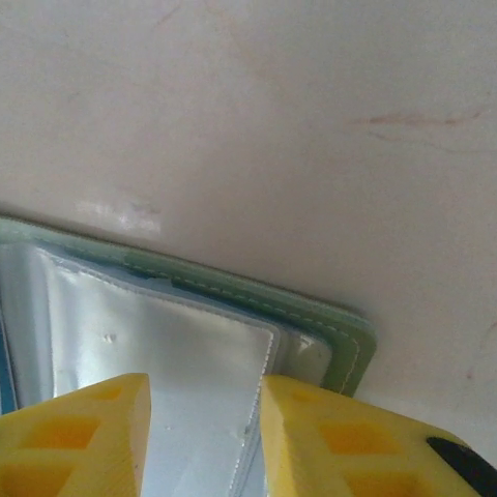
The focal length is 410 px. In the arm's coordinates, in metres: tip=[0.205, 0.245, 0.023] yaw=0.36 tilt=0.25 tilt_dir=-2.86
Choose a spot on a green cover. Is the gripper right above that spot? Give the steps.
Green cover: at (325, 343)
Where the gripper would land: (212, 373)
Error right in the picture: about 0.024 m
Error up in the picture: about 0.013 m
Picture right, in the arm's axes = (cos(yaw), sin(yaw)) = (cos(0.36), sin(0.36)) = (0.936, 0.352)
Picture up, in the arm's axes = (-sin(yaw), cos(yaw)) = (-0.352, 0.936)
Move = error right * picture right + error up * picture up = 0.024 * (0.936, 0.352) + 0.013 * (-0.352, 0.936) = (0.018, 0.021) m
Goal = tip + move = (0.205, 0.245) + (0.018, 0.021) = (0.223, 0.266) m
Distance to move = sqrt(0.018^2 + 0.021^2) = 0.028 m
Lined up (within 0.02 m)? 0.028 >= 0.02, so no
